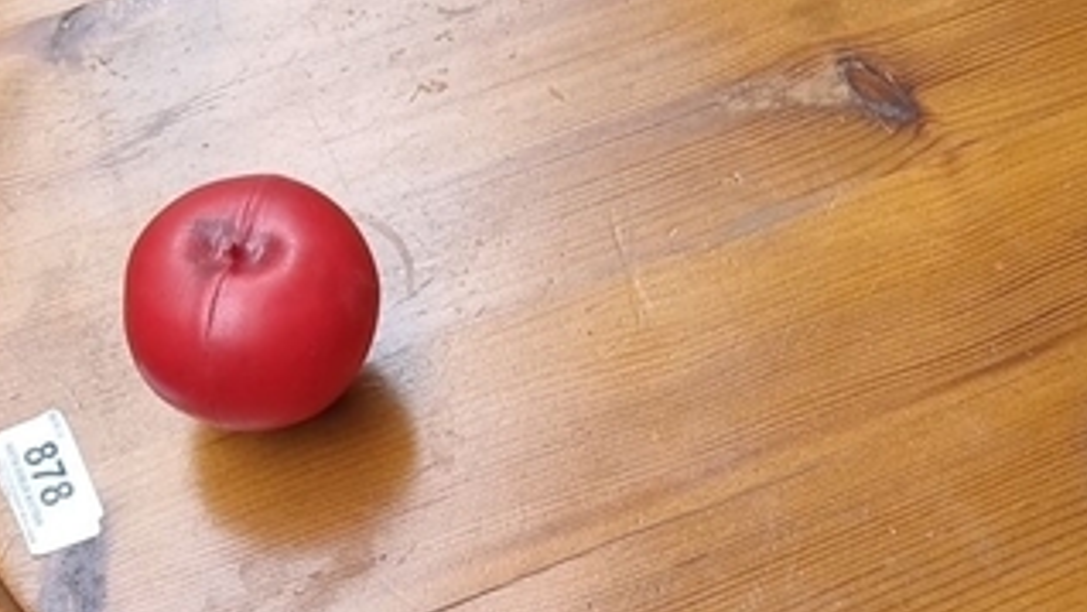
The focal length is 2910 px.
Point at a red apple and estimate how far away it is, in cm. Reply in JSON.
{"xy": [251, 302], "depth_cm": 94.3}
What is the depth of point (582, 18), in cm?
110.9
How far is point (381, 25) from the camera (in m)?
1.101
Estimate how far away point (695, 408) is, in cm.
101.0
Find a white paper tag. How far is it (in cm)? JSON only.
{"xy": [46, 483], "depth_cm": 98.5}
